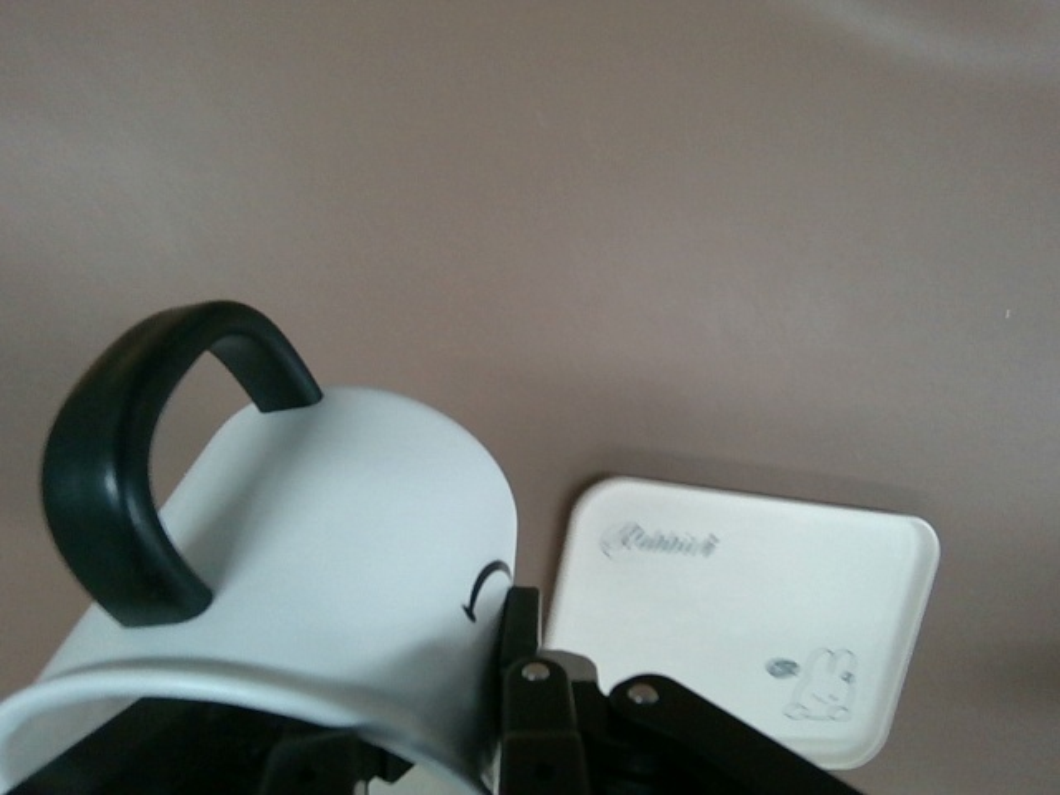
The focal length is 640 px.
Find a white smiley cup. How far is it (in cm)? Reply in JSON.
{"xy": [318, 578], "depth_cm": 11.0}
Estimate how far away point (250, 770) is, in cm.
9.5
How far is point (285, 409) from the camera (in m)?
0.139
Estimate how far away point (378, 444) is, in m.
0.137
